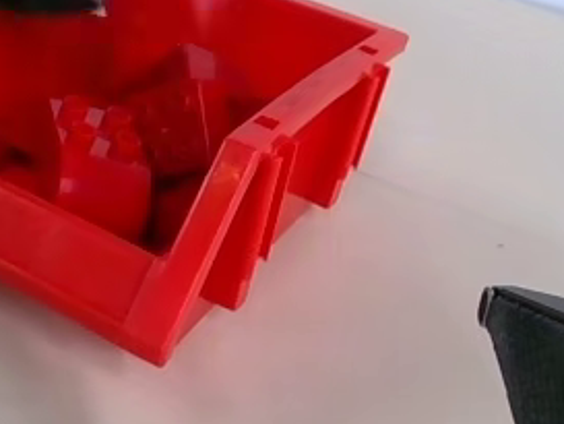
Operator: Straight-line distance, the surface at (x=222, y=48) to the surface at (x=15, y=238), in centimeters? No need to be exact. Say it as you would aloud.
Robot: thirteen centimetres
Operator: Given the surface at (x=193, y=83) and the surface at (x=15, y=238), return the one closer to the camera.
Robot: the surface at (x=15, y=238)
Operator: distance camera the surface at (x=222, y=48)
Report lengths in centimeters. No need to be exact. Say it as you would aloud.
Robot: thirty-three centimetres
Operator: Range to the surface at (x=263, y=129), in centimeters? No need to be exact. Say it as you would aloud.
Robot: twenty-four centimetres
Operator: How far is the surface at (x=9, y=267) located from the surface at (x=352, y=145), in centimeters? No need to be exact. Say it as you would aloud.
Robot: fourteen centimetres
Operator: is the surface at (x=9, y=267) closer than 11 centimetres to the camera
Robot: no
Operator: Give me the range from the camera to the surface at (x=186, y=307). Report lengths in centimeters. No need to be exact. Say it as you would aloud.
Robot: twenty-three centimetres
